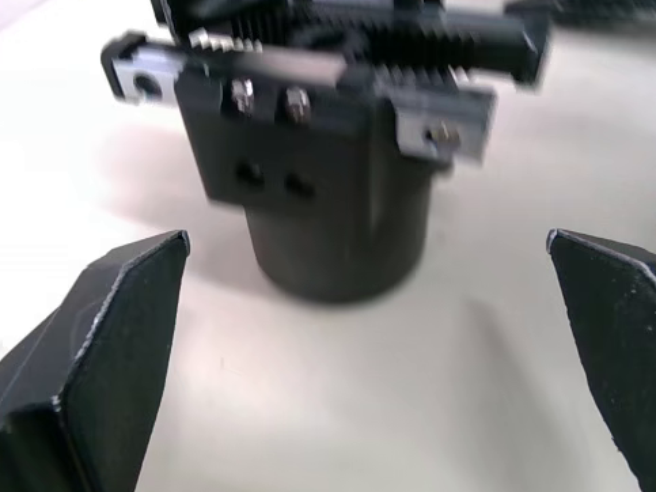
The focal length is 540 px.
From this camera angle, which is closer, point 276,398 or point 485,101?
point 485,101

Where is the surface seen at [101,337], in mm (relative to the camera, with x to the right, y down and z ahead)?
(-28, 11, 66)

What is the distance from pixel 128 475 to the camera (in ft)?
0.236

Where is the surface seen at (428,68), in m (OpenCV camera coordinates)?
(0.020, -0.035, 0.104)

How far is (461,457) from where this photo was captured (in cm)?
11.0

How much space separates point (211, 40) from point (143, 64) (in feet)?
0.058

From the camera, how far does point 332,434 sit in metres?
0.115

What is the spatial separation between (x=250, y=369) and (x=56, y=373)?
68 mm

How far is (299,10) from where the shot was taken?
4.28 inches

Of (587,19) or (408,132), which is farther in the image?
(587,19)

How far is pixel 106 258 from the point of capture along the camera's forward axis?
82 mm

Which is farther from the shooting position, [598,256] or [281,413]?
[281,413]

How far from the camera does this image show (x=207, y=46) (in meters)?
0.103

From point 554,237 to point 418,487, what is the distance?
0.181 ft

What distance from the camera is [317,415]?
0.388 feet

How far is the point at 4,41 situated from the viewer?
0.797ft

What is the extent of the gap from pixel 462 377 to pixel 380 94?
0.067 meters

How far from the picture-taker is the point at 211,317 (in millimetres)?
136

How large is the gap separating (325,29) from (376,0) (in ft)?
0.041

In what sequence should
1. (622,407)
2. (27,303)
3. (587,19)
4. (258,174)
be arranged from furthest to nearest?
(587,19), (27,303), (258,174), (622,407)

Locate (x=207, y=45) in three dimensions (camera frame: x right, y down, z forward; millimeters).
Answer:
(-24, -40, 103)

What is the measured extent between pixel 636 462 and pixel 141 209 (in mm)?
138

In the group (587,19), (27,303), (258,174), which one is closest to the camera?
(258,174)
